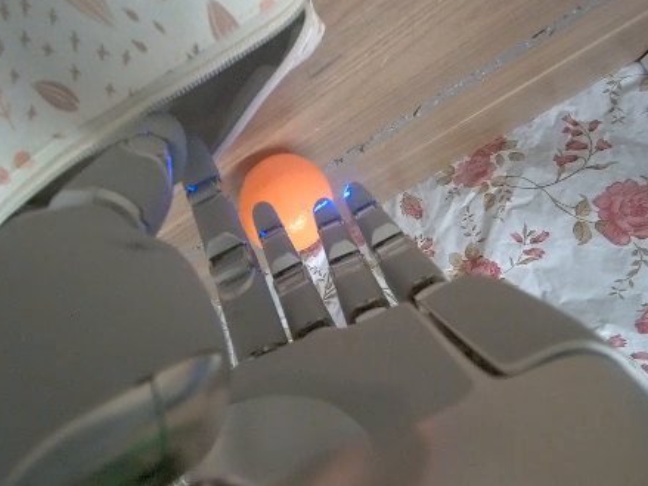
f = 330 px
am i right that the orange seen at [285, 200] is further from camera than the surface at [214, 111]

yep

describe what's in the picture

A grey robotic hand with small blue lights on its fingers is reaching around a round orange object on a wooden surface, next to a patterned zippered item and a floral cloth.

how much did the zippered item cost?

Can't tell from the photo.

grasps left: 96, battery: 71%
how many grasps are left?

There are 96 grasps left.

